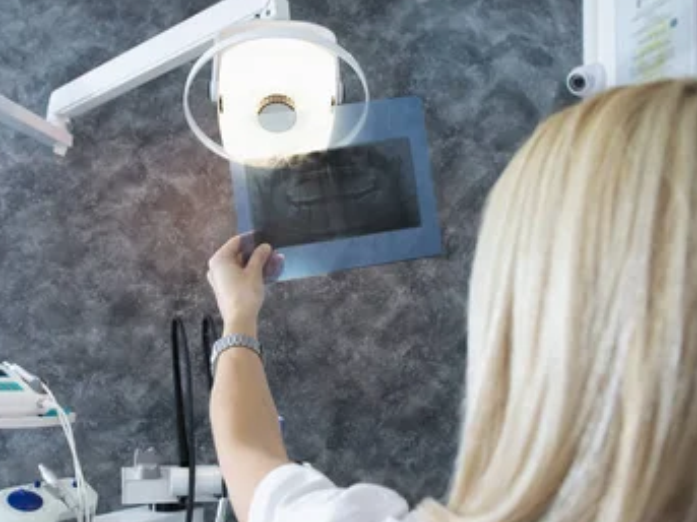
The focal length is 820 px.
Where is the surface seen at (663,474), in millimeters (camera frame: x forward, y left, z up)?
(539, -201, -137)

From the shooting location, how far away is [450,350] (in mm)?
1956

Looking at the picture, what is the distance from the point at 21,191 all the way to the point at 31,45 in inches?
13.2

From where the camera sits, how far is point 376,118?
1.94 meters

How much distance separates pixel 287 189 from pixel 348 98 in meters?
0.27

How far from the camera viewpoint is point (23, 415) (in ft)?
4.16

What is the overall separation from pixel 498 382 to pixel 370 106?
4.64ft

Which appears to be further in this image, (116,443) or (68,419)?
(116,443)

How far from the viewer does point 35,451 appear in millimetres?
1702

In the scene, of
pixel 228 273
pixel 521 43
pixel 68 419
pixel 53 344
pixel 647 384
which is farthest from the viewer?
pixel 521 43

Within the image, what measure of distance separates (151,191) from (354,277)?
0.50 metres

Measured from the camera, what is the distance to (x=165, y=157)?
72.4 inches

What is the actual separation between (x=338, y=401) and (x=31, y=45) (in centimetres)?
106

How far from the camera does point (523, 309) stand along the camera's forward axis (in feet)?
1.98

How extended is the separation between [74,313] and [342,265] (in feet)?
2.00

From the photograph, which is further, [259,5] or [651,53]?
[651,53]

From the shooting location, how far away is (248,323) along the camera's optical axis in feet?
3.35

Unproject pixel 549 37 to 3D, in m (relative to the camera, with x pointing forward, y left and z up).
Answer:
(2.10, -0.49, 0.55)

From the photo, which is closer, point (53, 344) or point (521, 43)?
point (53, 344)

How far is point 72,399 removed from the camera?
5.69ft

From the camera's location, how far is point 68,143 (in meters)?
1.70

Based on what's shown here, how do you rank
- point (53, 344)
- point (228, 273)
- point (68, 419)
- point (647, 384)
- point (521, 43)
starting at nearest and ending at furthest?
point (647, 384)
point (228, 273)
point (68, 419)
point (53, 344)
point (521, 43)

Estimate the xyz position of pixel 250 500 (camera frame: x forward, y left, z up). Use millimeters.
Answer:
(731, 89, -217)
